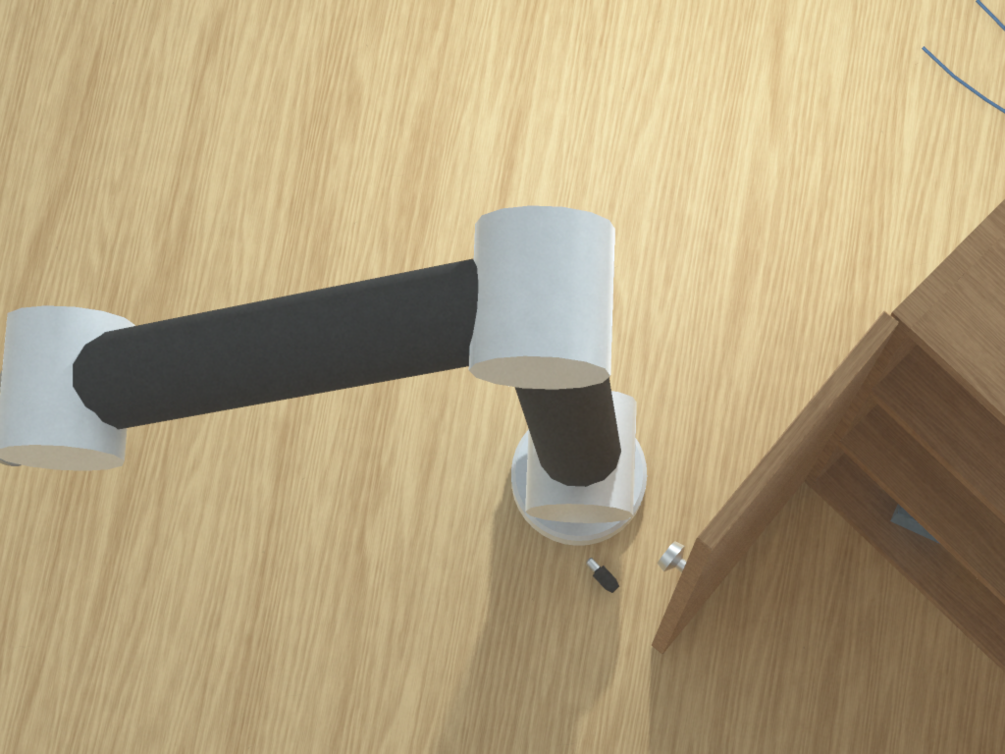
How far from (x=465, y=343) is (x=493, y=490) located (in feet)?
2.20

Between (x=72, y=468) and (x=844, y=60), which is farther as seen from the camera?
(x=844, y=60)

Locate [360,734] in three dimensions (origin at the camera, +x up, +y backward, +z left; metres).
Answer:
(-0.341, -2.330, 0.135)

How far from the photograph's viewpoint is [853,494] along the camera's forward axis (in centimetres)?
236.3

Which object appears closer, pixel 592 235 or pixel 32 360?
pixel 592 235

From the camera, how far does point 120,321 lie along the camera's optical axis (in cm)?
188.0

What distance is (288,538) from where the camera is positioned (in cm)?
237.4

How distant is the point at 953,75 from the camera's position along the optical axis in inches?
97.45

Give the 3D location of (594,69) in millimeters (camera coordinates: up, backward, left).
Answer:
(312, -2483, -93)

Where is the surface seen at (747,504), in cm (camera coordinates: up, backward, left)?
(-9.1, -174.9, -17.5)

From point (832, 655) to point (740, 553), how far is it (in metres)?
0.17

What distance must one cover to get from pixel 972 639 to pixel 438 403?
56.3 cm

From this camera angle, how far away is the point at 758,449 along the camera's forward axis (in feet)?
7.85

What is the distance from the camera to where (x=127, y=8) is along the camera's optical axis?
250.2 centimetres

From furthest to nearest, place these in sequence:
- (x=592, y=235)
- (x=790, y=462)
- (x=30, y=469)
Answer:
(x=30, y=469)
(x=790, y=462)
(x=592, y=235)

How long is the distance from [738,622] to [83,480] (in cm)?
65.1

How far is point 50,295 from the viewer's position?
243.3 cm

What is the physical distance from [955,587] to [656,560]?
0.29 m

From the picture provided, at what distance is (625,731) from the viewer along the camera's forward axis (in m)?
2.33

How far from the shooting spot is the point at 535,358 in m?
1.68

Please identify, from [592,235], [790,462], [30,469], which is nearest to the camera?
[592,235]

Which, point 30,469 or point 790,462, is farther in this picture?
point 30,469

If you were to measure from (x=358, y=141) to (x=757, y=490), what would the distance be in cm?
85.0
